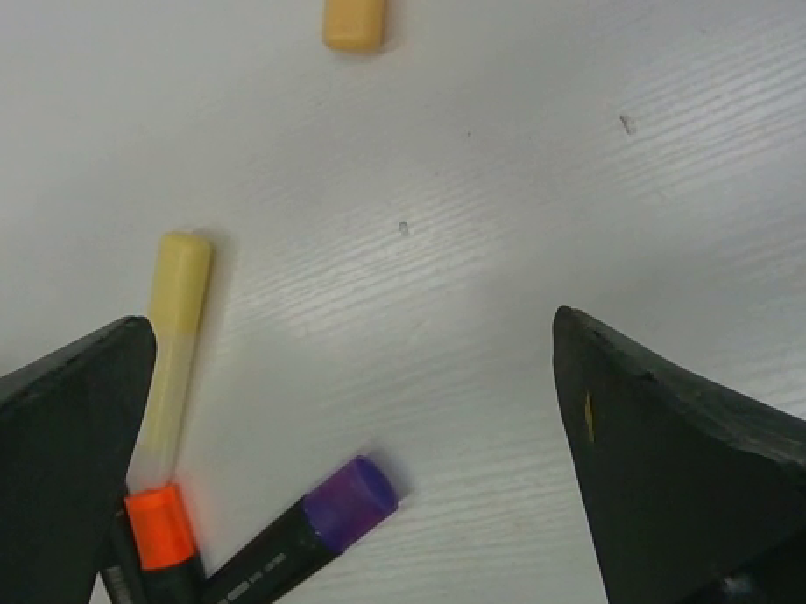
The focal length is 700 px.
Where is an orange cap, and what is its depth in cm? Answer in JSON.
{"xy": [158, 522], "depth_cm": 30.8}
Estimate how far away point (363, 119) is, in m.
0.283
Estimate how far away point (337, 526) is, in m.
0.272
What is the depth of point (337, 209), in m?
0.288
